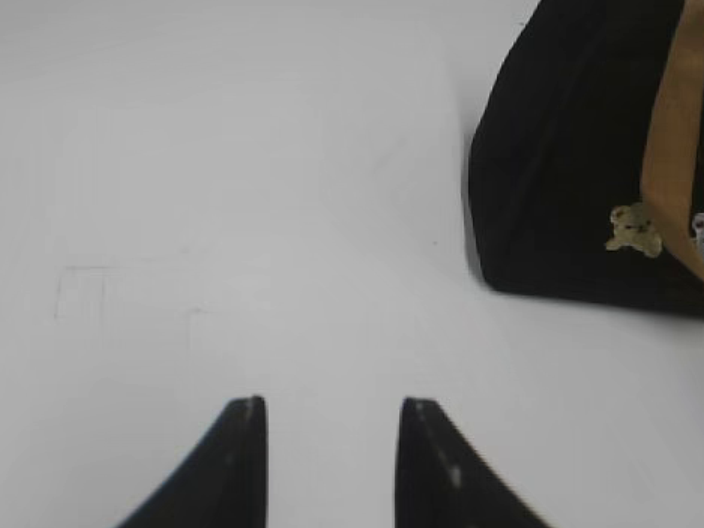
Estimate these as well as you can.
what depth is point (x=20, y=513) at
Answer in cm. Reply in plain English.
Point (x=20, y=513) lies at roughly 30.3 centimetres from the camera.

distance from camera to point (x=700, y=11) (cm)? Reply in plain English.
In camera coordinates, point (x=700, y=11) has a depth of 31.6 centimetres.

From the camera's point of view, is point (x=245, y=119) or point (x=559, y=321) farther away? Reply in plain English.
Between point (x=559, y=321) and point (x=245, y=119), the more distant from the lens is point (x=245, y=119).

